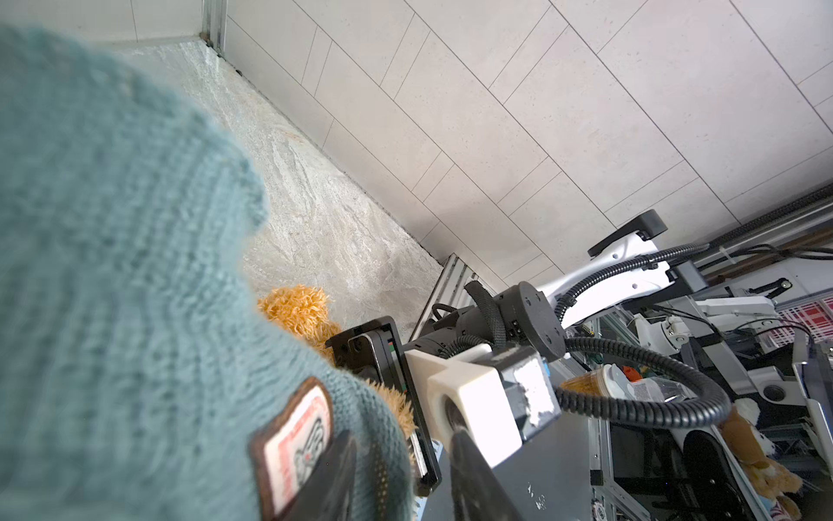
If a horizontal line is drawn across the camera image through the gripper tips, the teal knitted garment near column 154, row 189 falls above it.
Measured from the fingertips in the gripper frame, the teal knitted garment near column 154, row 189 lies 0.041 m to the left, 0.078 m up and 0.011 m back.
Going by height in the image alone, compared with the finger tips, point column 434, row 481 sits lower.
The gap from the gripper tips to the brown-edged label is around 0.037 m.
